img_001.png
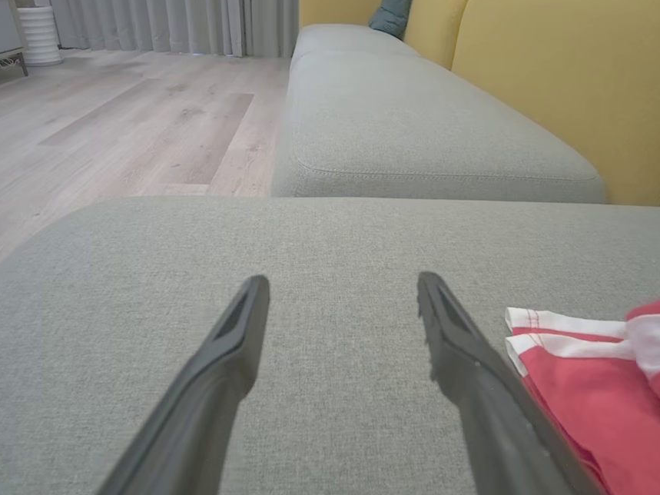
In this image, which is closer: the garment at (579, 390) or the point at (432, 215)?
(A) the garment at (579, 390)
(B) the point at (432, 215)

A

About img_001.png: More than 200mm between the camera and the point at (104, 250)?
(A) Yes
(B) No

A

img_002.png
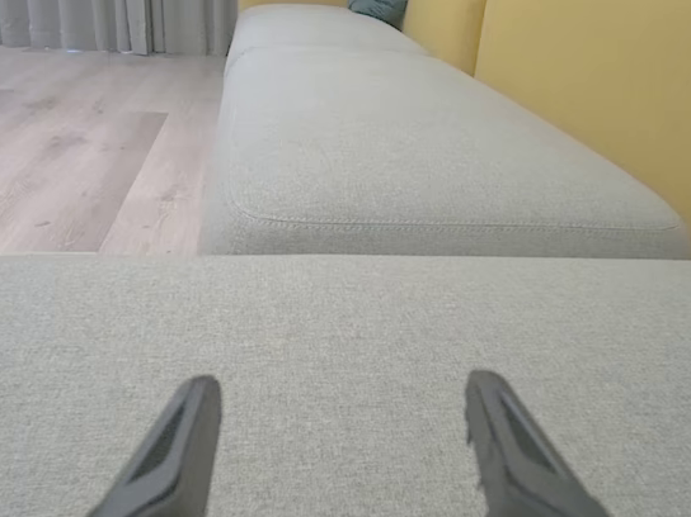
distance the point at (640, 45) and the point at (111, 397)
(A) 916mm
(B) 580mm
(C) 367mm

A

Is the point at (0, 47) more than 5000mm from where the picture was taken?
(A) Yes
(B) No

B

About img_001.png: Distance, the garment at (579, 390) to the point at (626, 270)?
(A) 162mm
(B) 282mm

A

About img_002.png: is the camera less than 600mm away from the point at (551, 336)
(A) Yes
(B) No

A

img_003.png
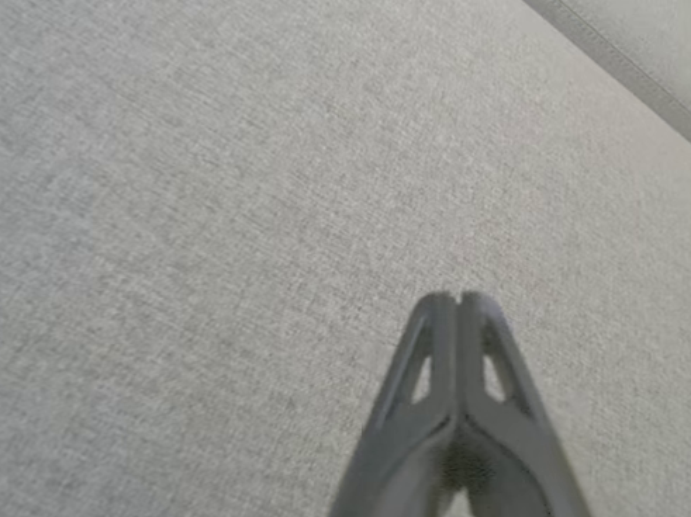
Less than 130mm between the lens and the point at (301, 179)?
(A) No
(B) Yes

A

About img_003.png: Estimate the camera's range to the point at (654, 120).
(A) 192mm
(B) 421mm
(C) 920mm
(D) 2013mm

B

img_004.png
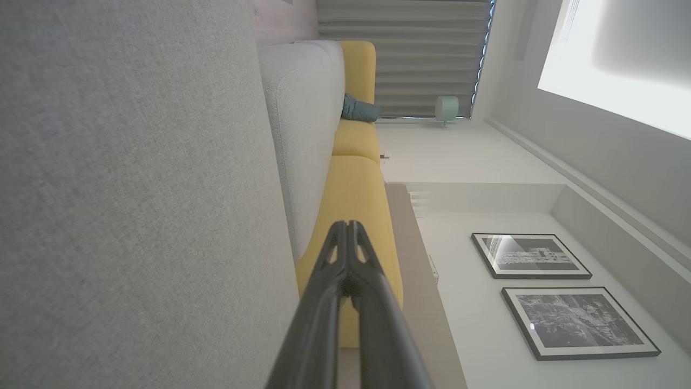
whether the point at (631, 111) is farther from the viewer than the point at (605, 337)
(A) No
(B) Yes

B

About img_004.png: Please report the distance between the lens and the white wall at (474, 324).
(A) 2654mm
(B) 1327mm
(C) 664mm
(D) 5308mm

B

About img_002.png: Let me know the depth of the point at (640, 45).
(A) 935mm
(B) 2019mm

A

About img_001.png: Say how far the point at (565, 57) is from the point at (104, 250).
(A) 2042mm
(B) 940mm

B

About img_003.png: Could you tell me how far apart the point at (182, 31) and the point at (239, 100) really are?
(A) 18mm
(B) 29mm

B

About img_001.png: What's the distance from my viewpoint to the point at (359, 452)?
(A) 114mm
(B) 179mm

B

